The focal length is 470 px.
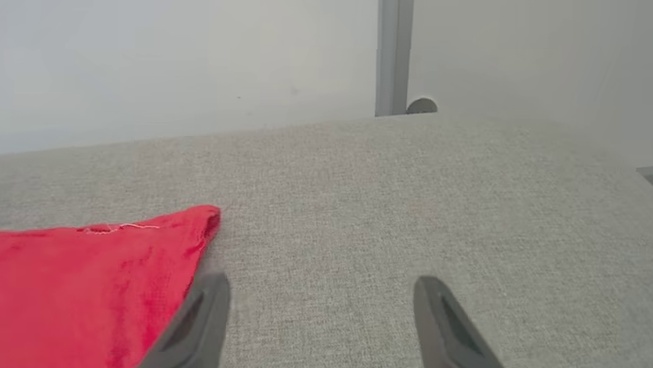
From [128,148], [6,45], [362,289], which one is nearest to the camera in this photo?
[362,289]

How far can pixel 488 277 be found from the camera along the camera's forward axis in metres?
0.24

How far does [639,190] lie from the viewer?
30.5 cm

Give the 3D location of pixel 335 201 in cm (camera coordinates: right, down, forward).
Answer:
(0.6, 1.2, 29.4)

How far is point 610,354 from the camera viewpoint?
207mm

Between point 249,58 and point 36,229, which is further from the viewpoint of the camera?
point 249,58

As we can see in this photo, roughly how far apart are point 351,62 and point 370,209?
305 millimetres

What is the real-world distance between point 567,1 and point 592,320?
0.50 meters

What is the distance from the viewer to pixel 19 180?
1.074 ft

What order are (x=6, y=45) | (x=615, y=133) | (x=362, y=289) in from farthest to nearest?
(x=615, y=133)
(x=6, y=45)
(x=362, y=289)

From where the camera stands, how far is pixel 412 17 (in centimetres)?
55.7

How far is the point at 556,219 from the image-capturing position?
0.923 feet

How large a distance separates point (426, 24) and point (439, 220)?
0.38 metres

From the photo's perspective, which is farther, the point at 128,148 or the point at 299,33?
the point at 299,33

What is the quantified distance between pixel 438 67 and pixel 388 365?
0.49m

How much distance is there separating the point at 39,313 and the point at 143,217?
0.08 m

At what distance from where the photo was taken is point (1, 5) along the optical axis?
0.45 meters

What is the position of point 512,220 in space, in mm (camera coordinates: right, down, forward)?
(111, 23, 279)

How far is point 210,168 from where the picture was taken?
0.33 meters

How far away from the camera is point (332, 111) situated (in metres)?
0.58

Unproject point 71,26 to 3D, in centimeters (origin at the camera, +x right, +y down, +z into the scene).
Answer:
(-26.1, -16.0, 47.4)

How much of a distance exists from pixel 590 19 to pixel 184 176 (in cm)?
55.9
